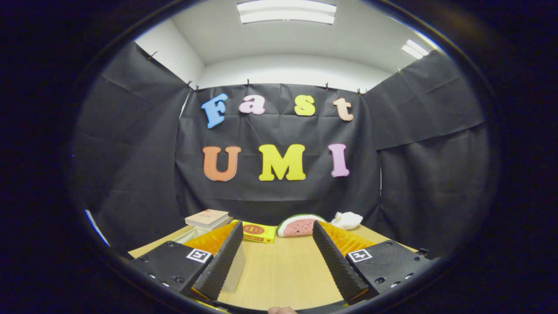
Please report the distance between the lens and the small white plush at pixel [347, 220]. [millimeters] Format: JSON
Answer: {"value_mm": 694}
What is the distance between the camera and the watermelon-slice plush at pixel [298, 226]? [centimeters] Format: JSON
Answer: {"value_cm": 69.3}
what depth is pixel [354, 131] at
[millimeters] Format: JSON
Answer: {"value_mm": 1143}
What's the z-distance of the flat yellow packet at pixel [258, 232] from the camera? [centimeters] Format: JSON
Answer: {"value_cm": 65.3}
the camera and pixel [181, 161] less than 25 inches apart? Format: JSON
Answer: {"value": false}
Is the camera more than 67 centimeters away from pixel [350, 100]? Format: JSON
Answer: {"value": true}
